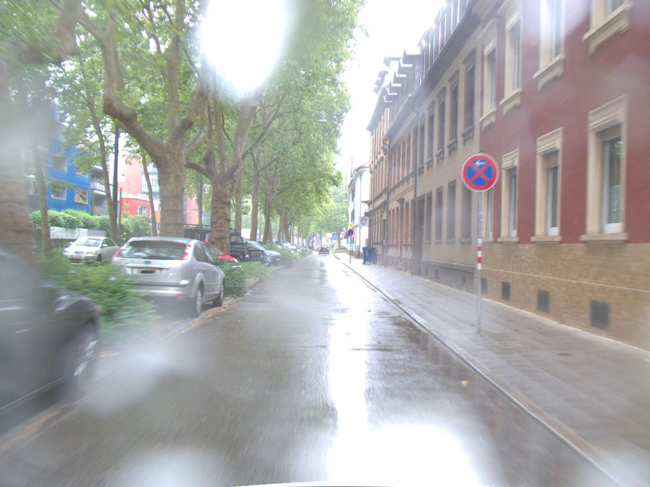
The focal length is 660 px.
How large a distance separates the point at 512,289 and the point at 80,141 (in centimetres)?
3202

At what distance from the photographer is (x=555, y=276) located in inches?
489

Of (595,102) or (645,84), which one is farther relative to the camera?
(595,102)

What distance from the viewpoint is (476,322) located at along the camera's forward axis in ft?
39.3

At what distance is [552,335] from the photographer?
10.1 metres

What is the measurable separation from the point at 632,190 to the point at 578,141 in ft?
7.67

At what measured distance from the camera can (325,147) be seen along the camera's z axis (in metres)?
54.8

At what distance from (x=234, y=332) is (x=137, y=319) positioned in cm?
202

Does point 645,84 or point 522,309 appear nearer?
point 645,84

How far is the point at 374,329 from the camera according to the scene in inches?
453

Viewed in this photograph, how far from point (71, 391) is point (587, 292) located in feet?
27.0

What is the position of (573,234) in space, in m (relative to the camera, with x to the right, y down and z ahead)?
(4.46, -0.15, 11.73)

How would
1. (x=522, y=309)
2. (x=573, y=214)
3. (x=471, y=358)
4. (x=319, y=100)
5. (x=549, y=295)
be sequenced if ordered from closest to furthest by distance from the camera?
(x=471, y=358), (x=573, y=214), (x=549, y=295), (x=522, y=309), (x=319, y=100)

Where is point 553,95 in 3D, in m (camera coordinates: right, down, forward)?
(4.50, -2.76, 12.79)

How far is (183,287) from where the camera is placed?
40.2 ft

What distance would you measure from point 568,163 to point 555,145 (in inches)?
27.7

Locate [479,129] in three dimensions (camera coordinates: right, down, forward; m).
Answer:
(4.51, -3.19, 19.10)

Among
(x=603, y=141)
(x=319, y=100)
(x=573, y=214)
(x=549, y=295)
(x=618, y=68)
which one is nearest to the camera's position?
(x=618, y=68)

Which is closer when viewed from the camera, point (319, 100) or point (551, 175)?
point (551, 175)

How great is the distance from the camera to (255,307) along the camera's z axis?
14.6m

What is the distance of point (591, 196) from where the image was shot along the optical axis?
1086 centimetres

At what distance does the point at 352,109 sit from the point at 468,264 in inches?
1081

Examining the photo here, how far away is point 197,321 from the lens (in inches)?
478
